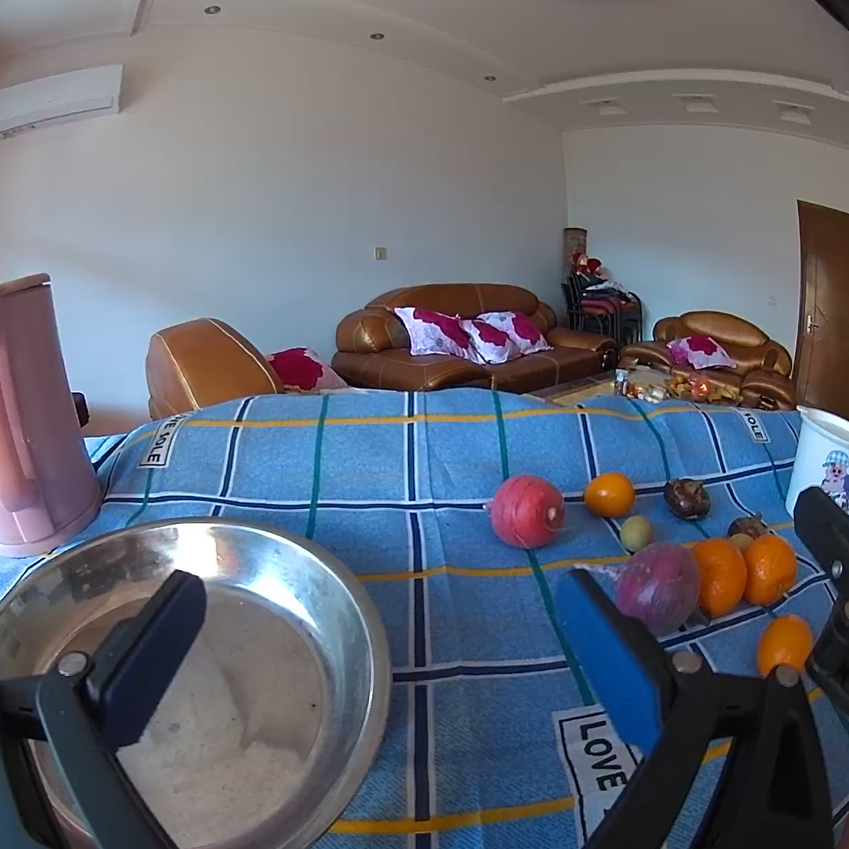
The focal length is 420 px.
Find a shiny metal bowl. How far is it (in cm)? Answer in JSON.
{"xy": [259, 745], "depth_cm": 14.6}
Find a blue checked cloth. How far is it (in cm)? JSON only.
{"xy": [389, 478], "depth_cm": 33.7}
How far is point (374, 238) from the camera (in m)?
2.600
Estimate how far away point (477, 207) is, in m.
3.018
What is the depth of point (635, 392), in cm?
163.7
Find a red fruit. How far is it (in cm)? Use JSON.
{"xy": [526, 510], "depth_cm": 25.4}
